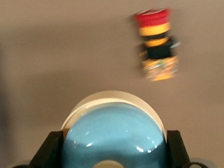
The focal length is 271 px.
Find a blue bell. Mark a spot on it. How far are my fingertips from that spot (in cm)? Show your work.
Where the fingertips would meet: pixel (114, 142), depth ~ 16.4 cm
Blue bell: pixel (112, 155), depth ~ 12.6 cm
Forward = object depth - fingertip depth = 12.6 - 16.4 = -3.8 cm
Right of the fingertips ~ 0.1 cm
Down from the fingertips ~ -0.7 cm
Total distance = sqrt(forward**2 + right**2 + down**2) = sqrt((-3.8)**2 + 0.1**2 + (-0.7)**2) = 3.9 cm
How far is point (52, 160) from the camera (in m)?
0.131
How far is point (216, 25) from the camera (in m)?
0.324
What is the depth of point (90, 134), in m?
0.130
